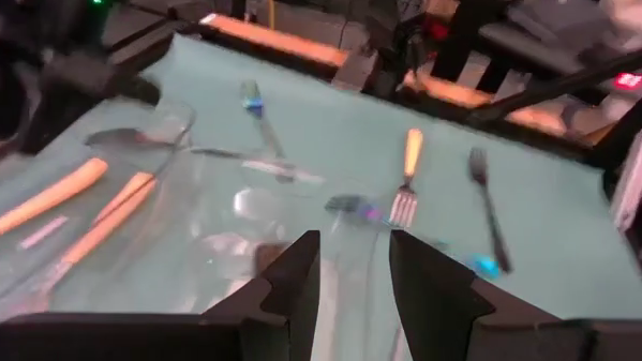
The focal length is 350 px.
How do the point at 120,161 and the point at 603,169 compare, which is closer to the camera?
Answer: point at 120,161
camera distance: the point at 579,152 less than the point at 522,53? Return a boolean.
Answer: True
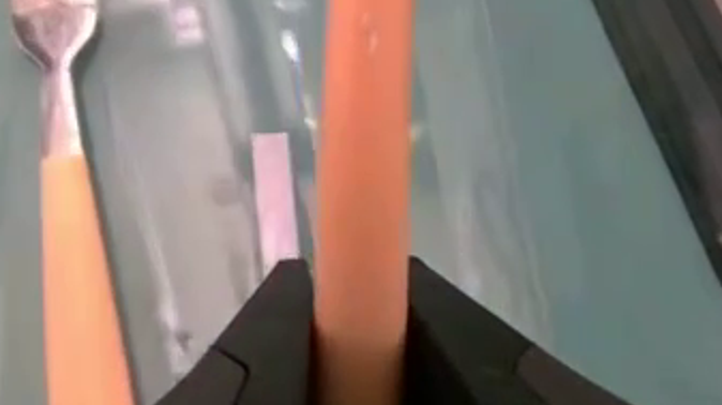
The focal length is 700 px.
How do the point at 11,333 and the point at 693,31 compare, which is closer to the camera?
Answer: point at 11,333
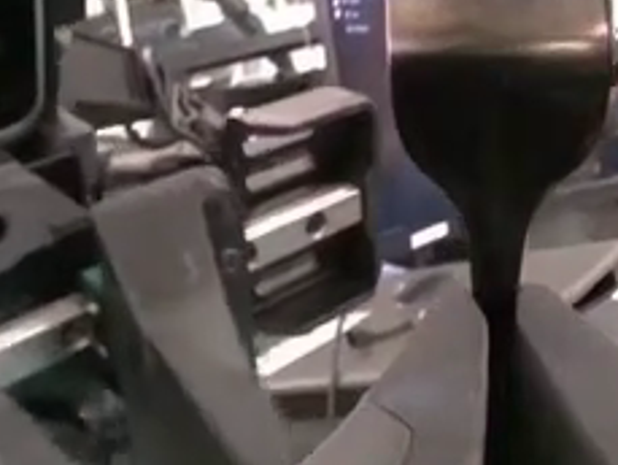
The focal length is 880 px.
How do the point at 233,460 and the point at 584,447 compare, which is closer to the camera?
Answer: point at 584,447
